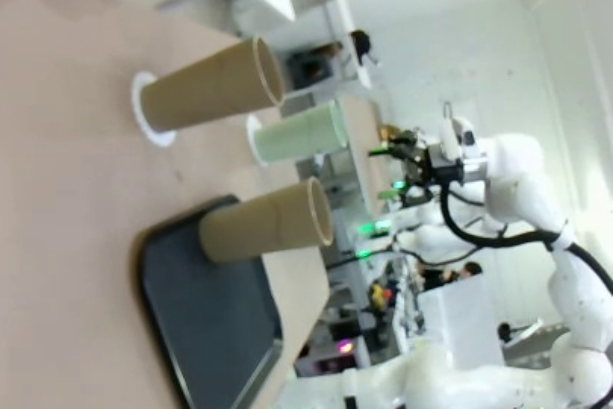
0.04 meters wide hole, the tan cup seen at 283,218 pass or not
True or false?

false

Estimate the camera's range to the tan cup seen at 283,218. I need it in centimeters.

Looks like 66.4 centimeters.

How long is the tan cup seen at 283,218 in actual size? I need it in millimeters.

That's around 170 millimeters.

